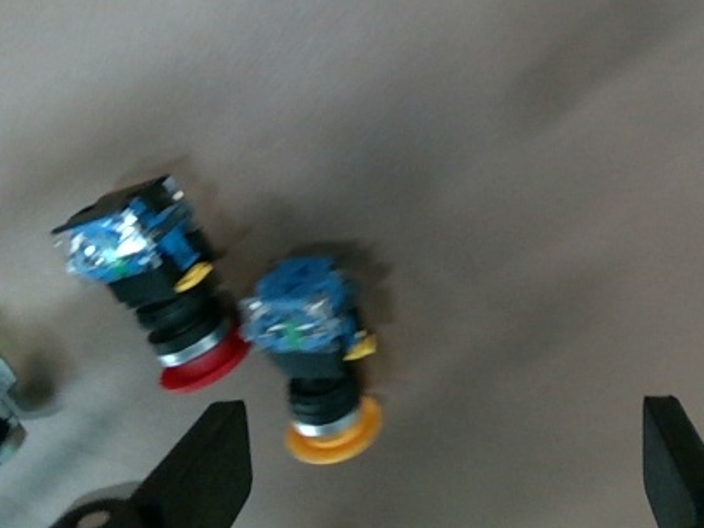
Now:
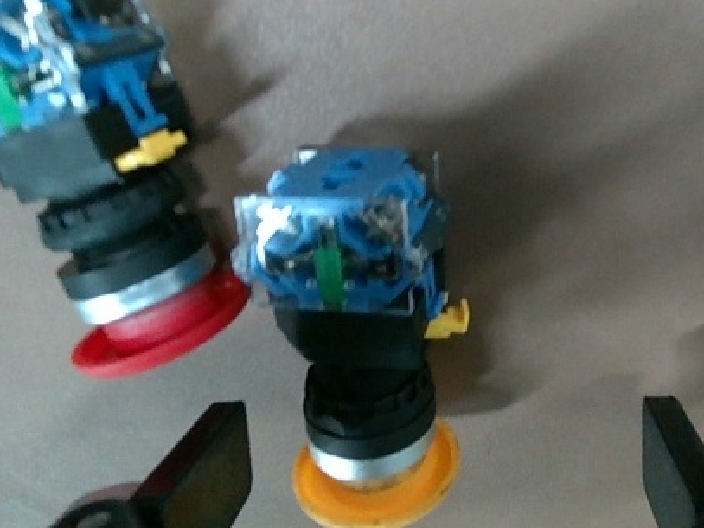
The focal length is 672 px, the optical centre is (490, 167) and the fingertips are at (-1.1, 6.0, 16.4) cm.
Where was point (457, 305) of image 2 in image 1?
[368, 339]
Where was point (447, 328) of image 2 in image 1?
[361, 352]
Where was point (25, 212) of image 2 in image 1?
[130, 312]
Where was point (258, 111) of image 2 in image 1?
[248, 242]
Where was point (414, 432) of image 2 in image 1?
[347, 409]
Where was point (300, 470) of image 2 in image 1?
[287, 433]
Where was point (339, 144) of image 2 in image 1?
[295, 255]
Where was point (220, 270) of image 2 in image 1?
[235, 331]
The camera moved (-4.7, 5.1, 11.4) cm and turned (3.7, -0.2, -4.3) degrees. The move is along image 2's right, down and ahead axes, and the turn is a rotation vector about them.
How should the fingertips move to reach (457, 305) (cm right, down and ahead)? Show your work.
In image 1: (368, 339)
Lens distortion: small
With the camera's turn undone = (368, 339) rotated by (-3.7, 0.2, 4.3) degrees = (354, 376)
Shift in x = 354 - 457 = -103 px
Pixels from centre = 354 - 490 = -136 px
Depth = (focal length * move right - pixels from centre * move ahead) / shift = (672 * (-4.7) - (-136) * 11.4) / (-103) = (-3158.4 - (-1550.4)) / (-103) = -1608 / (-103) = 15.6 cm
Right of the camera = (x - centre x) * depth / focal length = (457 - 490) * 15.6 / 672 = -0.8 cm
Down from the camera = (y - centre y) * depth / focal length = (305 - 167) * 15.6 / 672 = 3.2 cm
From the fingertips = (right, down, depth) - fingertips = (-0.8, 3.2, 15.6) - (-1.1, 6.0, 16.4) = (0.3, -2.8, -0.8) cm
Would closing now pinch that exact spot? no
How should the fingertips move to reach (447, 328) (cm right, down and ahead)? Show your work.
In image 1: (361, 352)
Lens distortion: small
With the camera's turn undone = (361, 352) rotated by (-3.7, 0.2, 4.3) degrees = (345, 389)
Shift in x = 345 - 447 = -102 px
Pixels from centre = 345 - 490 = -145 px
Depth = (focal length * move right - pixels from centre * move ahead) / shift = (672 * (-4.7) - (-145) * 11.4) / (-102) = (-3158.4 - (-1653)) / (-102) = -1505.4 / (-102) = 14.8 cm
Right of the camera = (x - centre x) * depth / focal length = (447 - 490) * 14.8 / 672 = -0.9 cm
Down from the camera = (y - centre y) * depth / focal length = (328 - 167) * 14.8 / 672 = 3.5 cm
From the fingertips = (right, down, depth) - fingertips = (-0.9, 3.5, 14.8) - (-1.1, 6.0, 16.4) = (0.2, -2.5, -1.6) cm
Would closing now pinch that exact spot? no
